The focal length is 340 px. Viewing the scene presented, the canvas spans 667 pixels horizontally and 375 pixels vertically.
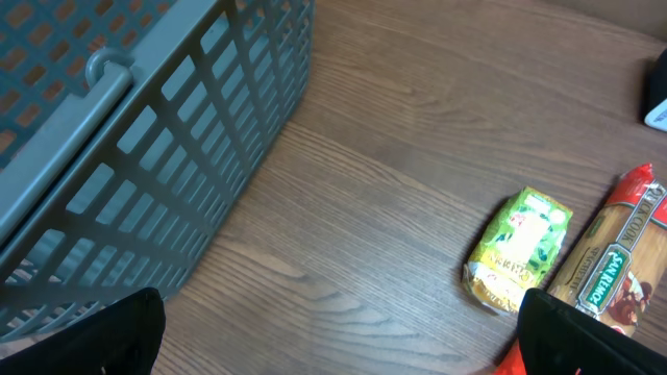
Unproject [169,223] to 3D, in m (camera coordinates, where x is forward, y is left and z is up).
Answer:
(0.252, 0.124, -0.026)

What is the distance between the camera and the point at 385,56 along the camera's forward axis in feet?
1.578

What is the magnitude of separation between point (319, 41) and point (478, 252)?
35.8cm

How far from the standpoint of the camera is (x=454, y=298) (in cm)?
36.6

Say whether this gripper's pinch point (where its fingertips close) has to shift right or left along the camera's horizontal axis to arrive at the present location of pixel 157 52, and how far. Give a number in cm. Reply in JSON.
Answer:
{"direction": "left", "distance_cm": 8.0}

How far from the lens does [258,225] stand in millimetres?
393

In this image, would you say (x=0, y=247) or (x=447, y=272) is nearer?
(x=0, y=247)

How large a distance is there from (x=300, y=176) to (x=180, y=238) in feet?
0.546

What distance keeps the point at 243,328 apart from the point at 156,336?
0.286 metres

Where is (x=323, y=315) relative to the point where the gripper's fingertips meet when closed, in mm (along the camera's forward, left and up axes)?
(265, 12, -101)

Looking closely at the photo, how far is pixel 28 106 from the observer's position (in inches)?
12.42

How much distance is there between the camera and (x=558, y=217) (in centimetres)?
35.6

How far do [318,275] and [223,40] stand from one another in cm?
25.9

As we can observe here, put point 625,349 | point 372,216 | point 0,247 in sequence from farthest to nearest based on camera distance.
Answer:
point 372,216 > point 0,247 > point 625,349

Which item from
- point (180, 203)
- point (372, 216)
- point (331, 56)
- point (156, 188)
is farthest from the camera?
point (331, 56)

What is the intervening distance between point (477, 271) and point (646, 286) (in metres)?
0.169

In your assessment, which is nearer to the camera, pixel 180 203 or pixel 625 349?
pixel 625 349

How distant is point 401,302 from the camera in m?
0.364

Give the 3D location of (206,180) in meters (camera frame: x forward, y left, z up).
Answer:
(0.276, 0.105, 0.006)

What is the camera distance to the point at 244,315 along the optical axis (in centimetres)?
35.9

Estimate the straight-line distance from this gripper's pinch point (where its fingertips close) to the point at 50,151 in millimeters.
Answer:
121

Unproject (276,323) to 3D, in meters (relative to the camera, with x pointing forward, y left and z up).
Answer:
(0.357, 0.062, -0.143)

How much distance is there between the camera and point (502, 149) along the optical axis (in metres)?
0.430

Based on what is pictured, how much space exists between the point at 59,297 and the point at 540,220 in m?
0.406

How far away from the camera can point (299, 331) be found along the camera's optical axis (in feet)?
1.161

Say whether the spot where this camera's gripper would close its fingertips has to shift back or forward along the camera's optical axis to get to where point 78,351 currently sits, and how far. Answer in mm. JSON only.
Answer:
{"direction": "back", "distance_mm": 29}

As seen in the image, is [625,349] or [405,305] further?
[405,305]
